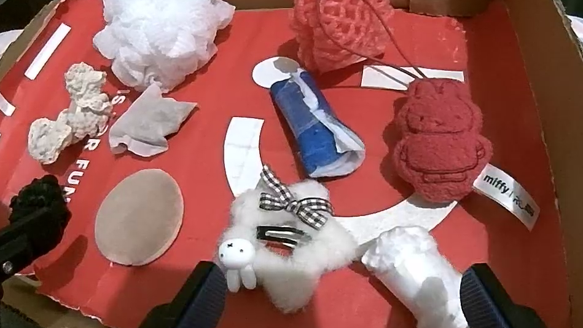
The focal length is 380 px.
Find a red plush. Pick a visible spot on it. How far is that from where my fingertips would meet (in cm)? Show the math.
Where the fingertips would meet: pixel (343, 273), depth ~ 12.9 cm
Red plush: pixel (438, 138), depth ~ 16.8 cm
Forward = object depth - fingertip depth = 16.8 - 12.9 = 3.9 cm
Right of the fingertips ~ 4.3 cm
Down from the fingertips ~ -5.0 cm
Distance = sqrt(forward**2 + right**2 + down**2) = sqrt(3.9**2 + 4.3**2 + (-5.0)**2) = 7.7 cm
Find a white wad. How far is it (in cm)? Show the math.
Pixel: (419, 274)
Edge pixels: (399, 300), (448, 262)
Span in pixels = sqrt((448 - 399)**2 + (300 - 262)**2) = 62 px
True span ~ 2.5 cm
Distance = focal length * true span / span in pixels = 380 * 2.5 / 62 = 15.3 cm
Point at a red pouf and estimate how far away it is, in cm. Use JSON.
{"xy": [339, 23], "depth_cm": 19.3}
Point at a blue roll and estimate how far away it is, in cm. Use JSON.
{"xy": [315, 133], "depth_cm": 18.6}
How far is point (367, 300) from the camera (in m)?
0.155
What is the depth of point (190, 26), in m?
0.208
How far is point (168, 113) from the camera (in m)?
0.206
